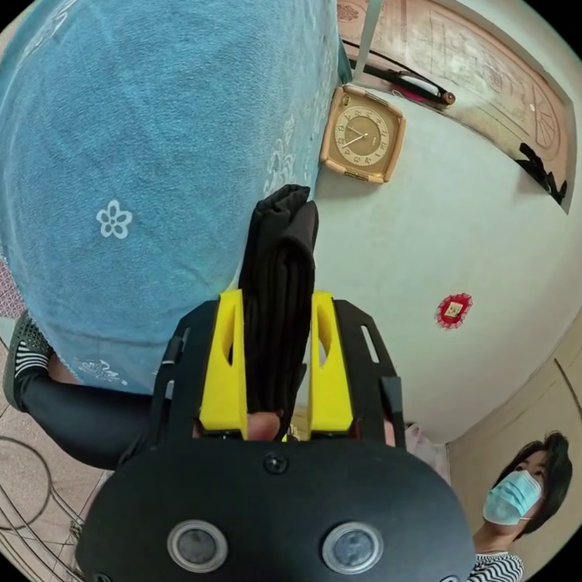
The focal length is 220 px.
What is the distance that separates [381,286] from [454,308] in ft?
2.09

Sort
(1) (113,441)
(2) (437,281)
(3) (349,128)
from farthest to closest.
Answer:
1. (2) (437,281)
2. (3) (349,128)
3. (1) (113,441)

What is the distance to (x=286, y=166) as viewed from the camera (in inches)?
13.39

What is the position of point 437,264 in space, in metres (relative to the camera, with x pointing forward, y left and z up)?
(1.263, -0.981, 0.188)

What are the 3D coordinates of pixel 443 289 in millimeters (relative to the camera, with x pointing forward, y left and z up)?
(1327, -1093, 22)

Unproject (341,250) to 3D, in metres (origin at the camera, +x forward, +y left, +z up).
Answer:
(1.371, -0.330, 0.265)

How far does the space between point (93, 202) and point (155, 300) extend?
0.322ft

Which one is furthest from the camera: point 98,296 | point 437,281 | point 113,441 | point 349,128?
point 437,281

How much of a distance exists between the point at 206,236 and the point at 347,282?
4.540 ft

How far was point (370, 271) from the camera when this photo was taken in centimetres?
139.6

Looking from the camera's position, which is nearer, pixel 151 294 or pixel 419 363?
pixel 151 294

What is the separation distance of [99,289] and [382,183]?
1.27m

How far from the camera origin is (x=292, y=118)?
0.883ft

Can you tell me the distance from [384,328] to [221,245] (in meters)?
1.64

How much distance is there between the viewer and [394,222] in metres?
1.21

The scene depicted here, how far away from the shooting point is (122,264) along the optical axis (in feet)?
0.46

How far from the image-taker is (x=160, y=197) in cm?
12.4

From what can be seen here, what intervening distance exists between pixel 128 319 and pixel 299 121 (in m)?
0.41

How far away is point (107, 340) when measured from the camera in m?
0.19

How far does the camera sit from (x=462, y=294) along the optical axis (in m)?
1.30

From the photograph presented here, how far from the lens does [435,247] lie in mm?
1218

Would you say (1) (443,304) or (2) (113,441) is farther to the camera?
(1) (443,304)

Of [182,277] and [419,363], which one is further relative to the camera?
[419,363]
